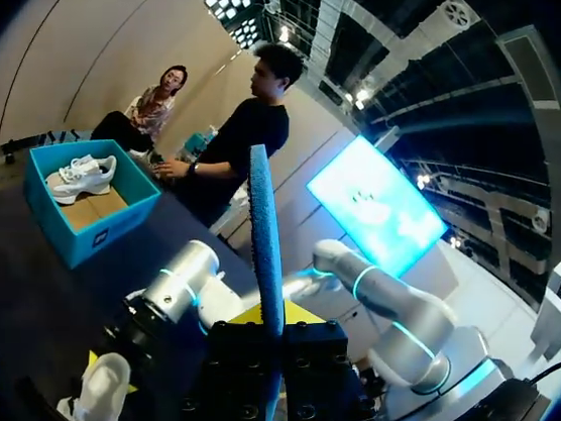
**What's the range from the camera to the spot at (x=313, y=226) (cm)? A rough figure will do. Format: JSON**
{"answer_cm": 208}

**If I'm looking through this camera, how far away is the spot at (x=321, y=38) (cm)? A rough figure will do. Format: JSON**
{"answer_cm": 412}

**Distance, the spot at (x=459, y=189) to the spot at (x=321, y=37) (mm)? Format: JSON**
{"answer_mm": 5524}

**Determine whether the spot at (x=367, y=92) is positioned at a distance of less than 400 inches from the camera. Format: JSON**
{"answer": true}

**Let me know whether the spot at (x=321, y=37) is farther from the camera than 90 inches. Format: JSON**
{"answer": true}

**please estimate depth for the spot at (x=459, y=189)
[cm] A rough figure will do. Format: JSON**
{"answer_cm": 445}

